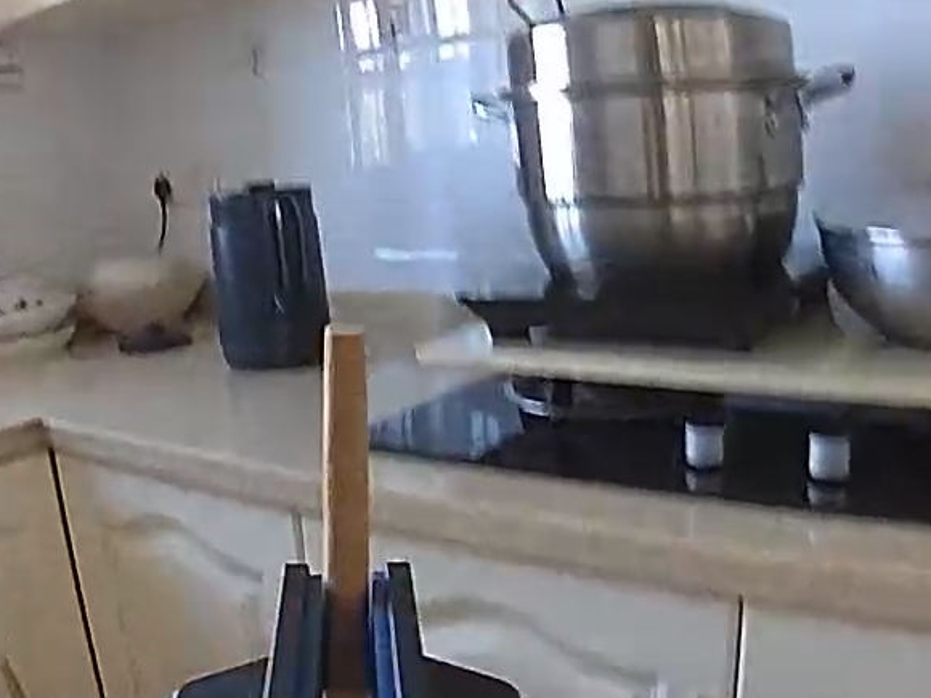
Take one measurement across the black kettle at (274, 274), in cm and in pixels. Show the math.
True size: about 14.1 cm
Endpoints: (212, 281), (323, 269)
Apparent size = sqrt((323 - 212)^2 + (281 - 269)^2) = 112 px
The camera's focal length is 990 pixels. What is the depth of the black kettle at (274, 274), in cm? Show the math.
Depth = focal length * true size / apparent size = 990 * 14.1 / 112 = 124.6 cm
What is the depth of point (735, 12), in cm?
74.0
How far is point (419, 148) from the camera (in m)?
1.382
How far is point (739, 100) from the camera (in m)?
0.753
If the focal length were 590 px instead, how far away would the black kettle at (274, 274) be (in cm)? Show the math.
Depth = focal length * true size / apparent size = 590 * 14.1 / 112 = 74.3 cm
